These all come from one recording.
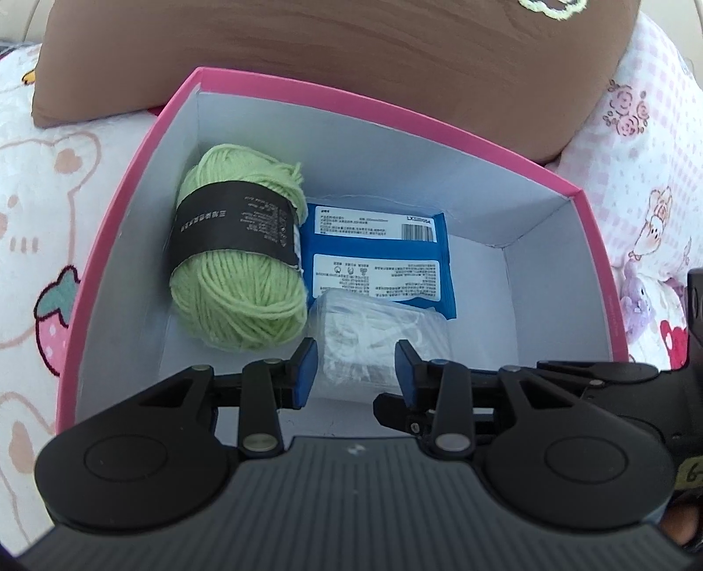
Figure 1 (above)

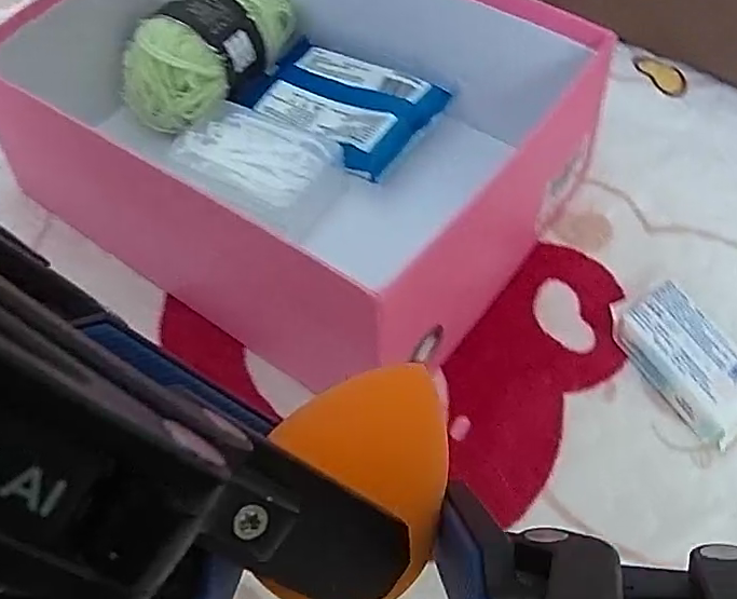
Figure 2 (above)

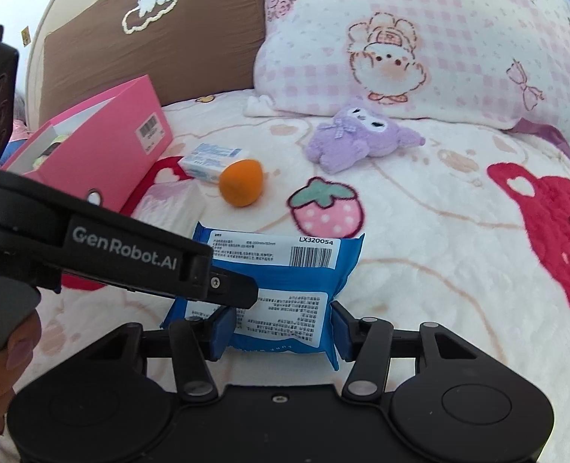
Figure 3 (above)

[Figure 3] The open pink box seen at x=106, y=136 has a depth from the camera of 247 mm.
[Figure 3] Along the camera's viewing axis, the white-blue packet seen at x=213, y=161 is 285 mm out.
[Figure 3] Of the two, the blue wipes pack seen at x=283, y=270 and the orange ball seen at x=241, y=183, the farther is the orange ball.
